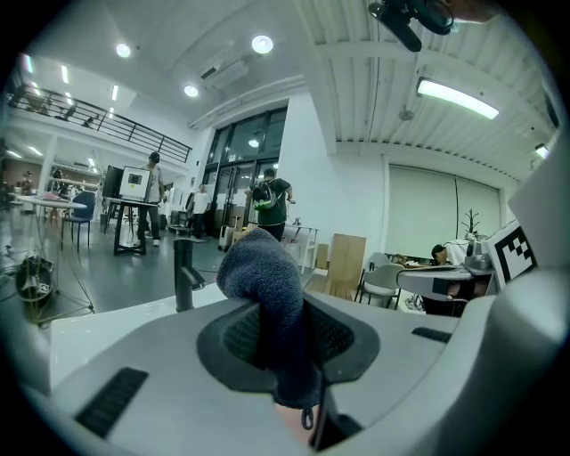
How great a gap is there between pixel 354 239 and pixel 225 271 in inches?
105.83

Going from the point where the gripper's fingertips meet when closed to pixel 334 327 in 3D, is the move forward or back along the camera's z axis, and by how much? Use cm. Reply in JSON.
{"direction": "back", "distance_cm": 4.4}

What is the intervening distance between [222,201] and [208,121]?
3.337 meters

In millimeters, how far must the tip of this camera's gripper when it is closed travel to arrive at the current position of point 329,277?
2656

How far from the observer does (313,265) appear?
2516 millimetres

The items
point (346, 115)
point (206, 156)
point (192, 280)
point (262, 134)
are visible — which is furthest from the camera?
point (206, 156)

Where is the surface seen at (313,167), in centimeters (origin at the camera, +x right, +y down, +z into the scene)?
(65.9, -127.7, 278.1)

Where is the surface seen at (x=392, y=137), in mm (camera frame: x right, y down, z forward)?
(2155, -1751, 1947)

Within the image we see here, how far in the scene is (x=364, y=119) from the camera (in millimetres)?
1764

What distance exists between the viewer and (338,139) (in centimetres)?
248.7

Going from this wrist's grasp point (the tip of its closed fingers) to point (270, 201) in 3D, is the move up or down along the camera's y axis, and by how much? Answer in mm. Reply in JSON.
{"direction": "up", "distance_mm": 395}

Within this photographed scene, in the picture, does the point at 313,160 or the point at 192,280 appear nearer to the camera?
the point at 192,280

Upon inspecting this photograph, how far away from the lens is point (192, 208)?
375.3cm

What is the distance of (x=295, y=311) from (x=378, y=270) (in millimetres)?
1605

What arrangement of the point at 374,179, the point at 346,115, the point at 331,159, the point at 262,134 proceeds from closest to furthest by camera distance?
the point at 346,115 → the point at 374,179 → the point at 331,159 → the point at 262,134

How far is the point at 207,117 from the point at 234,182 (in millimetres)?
2975

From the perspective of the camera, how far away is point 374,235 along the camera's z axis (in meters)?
2.311

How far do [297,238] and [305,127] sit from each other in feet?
8.799

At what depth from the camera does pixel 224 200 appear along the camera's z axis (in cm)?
400.6

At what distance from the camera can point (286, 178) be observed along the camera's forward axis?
2.969 meters

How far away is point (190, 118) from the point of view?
3.897 metres

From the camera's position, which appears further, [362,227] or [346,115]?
[362,227]

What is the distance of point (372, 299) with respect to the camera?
1.860 metres

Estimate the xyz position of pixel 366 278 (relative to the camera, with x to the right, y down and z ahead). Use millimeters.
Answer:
(960, 598, 1357)

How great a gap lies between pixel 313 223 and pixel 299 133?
7.333 ft

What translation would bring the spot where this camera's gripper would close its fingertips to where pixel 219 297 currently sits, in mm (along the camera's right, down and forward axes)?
(-193, 154, 240)

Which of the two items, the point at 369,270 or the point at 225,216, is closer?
the point at 369,270
